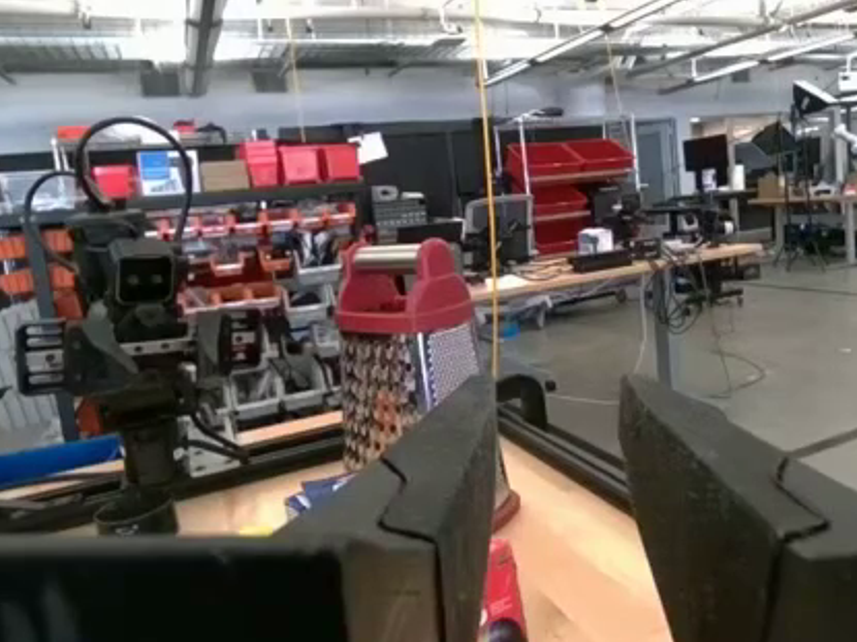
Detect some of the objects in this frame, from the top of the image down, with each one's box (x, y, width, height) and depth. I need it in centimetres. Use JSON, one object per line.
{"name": "computer monitor", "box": [684, 134, 47, 52], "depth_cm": 503.5}
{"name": "red storage bin", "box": [566, 138, 68, 33], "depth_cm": 500.4}
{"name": "red storage bin", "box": [235, 140, 46, 48], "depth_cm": 222.4}
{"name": "red storage bin", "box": [320, 142, 41, 40], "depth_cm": 232.9}
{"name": "red storage bin", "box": [506, 142, 76, 46], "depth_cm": 486.6}
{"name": "red storage bin", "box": [279, 145, 41, 41], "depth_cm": 226.9}
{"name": "cardboard box", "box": [200, 161, 50, 31], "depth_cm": 217.7}
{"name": "red storage bin", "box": [533, 186, 56, 37], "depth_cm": 470.9}
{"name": "computer monitor", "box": [465, 194, 70, 74], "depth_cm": 344.5}
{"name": "wooden workbench", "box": [471, 244, 291, 59], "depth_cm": 263.2}

